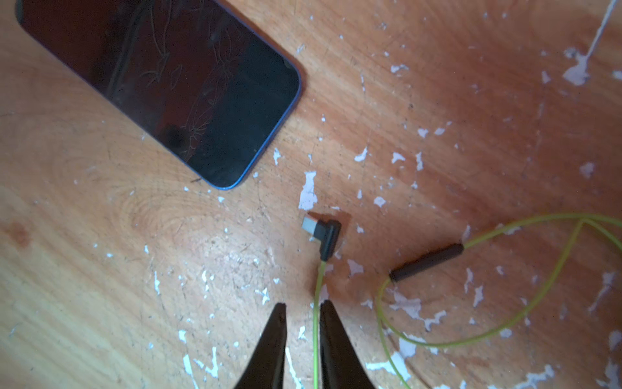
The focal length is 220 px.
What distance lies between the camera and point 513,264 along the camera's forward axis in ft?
0.358

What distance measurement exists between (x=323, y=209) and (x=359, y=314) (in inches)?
2.18

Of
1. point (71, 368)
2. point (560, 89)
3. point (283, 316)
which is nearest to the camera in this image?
point (283, 316)

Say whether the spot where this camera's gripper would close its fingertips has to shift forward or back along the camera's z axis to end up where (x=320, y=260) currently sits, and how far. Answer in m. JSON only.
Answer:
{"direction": "forward", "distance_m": 0.022}

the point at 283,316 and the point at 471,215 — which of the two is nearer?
the point at 283,316

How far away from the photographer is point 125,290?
0.127m

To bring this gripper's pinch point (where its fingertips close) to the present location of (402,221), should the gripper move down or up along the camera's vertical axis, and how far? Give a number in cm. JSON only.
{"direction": "up", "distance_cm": 3.6}

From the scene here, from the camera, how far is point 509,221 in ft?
0.356

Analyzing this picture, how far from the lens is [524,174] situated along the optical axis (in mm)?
107

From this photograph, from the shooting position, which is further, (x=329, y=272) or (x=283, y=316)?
(x=329, y=272)

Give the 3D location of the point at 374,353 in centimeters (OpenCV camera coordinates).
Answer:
(3.7, 8.1, 11.6)

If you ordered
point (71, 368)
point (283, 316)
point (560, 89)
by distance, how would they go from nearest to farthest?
1. point (283, 316)
2. point (560, 89)
3. point (71, 368)

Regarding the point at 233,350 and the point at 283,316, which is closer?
the point at 283,316

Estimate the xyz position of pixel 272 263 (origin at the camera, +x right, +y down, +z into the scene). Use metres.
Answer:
(-0.017, 0.037, 0.119)

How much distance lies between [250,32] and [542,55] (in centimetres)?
14.3

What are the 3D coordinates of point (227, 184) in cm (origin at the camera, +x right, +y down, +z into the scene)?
(-4.0, -0.3, 11.4)

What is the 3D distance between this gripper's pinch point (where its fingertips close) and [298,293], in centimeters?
2.4

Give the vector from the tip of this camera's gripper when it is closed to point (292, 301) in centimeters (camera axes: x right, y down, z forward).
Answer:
(-0.7, 0.6, 2.4)

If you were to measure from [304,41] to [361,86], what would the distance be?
1.47 inches

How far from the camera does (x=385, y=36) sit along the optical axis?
0.361 feet

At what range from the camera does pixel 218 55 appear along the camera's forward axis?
114mm

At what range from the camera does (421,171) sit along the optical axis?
0.363ft

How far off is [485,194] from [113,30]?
0.210 meters

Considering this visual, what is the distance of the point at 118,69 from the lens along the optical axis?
0.117m

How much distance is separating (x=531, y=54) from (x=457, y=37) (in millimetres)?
35

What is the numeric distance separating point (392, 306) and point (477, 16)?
0.142m

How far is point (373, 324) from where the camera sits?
115 millimetres
